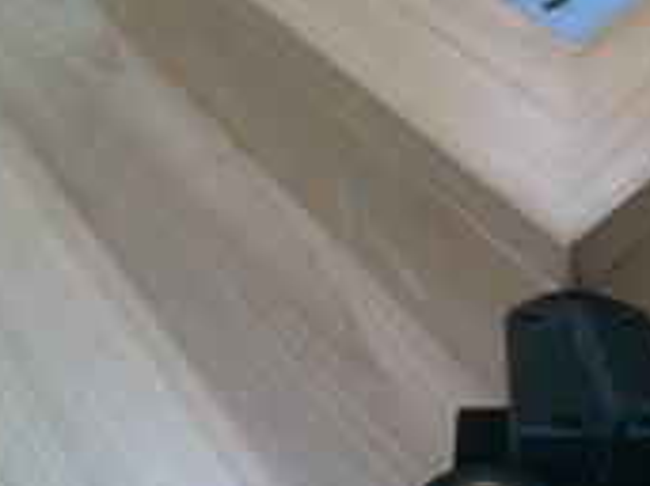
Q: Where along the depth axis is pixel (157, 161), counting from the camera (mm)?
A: about 251 mm
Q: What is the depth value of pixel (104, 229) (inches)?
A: about 9.5 in
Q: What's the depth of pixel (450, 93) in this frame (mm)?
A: about 109 mm
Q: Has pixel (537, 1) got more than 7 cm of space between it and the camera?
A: yes
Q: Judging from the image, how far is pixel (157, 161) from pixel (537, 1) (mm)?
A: about 128 mm
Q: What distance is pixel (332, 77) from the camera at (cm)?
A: about 12.6 cm
